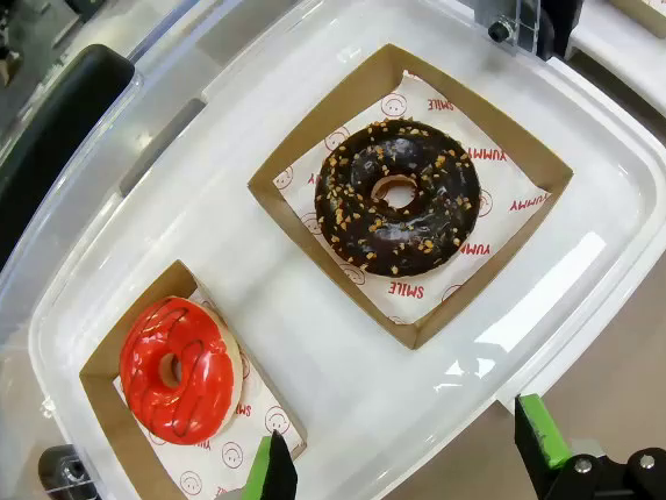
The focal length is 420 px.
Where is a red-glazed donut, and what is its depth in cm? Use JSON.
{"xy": [176, 328], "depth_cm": 24.0}
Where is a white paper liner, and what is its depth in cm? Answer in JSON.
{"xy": [511, 198], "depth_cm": 23.7}
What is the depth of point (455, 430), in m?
0.209
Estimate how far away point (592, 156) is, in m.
0.225
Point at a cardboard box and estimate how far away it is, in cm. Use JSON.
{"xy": [377, 76], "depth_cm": 24.7}
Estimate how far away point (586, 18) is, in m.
0.233
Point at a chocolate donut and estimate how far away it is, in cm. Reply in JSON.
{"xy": [389, 241], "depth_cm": 21.6}
